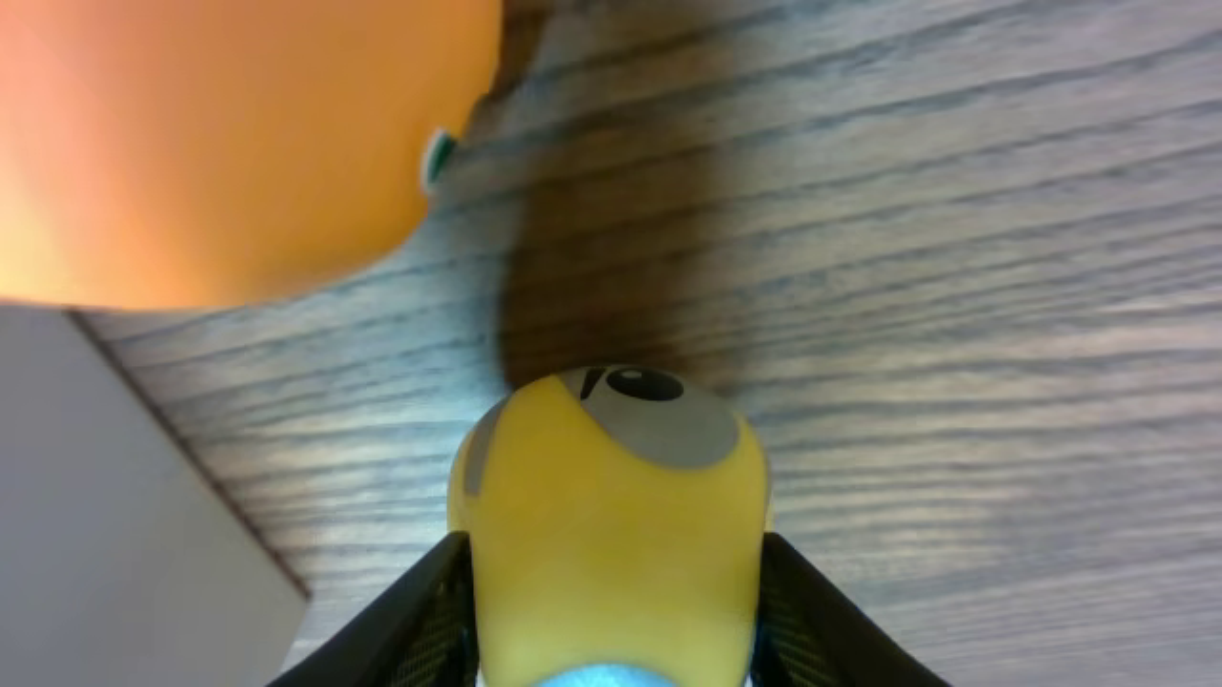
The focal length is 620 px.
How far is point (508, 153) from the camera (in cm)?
10.5
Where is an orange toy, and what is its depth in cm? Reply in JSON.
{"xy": [231, 130], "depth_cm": 4.9}
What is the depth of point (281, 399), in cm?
12.9
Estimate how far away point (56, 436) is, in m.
0.11
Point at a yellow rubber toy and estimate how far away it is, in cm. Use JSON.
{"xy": [608, 479], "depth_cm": 8.1}
